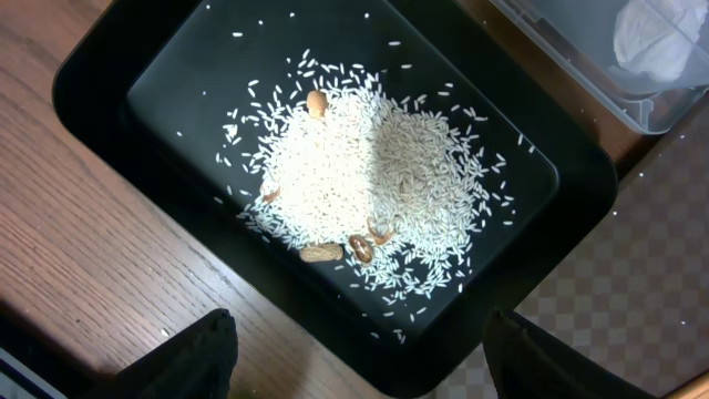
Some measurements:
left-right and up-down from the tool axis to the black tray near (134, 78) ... 0.14 meters to the left, then 0.04 meters up
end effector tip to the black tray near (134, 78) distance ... 0.22 meters
